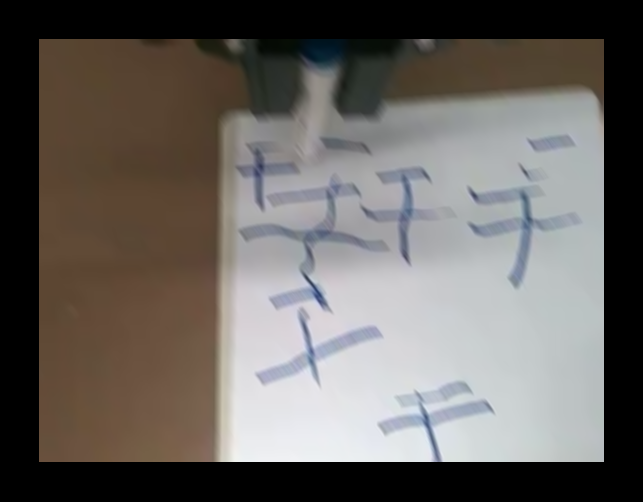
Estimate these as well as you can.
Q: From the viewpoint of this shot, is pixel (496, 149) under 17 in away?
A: Yes.
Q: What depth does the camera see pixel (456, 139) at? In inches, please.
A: 10.3 in.
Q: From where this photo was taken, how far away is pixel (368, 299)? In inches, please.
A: 9.6 in.
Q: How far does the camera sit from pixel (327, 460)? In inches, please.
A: 9.0 in.
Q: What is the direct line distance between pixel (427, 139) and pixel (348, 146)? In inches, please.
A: 1.8 in.
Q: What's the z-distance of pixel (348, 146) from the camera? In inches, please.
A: 10.3 in.
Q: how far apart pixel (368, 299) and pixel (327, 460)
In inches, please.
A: 3.4 in.
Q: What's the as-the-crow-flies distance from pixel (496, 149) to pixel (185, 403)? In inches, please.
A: 9.0 in.
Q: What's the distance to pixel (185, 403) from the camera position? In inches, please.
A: 9.4 in.
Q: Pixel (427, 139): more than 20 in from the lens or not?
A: No.
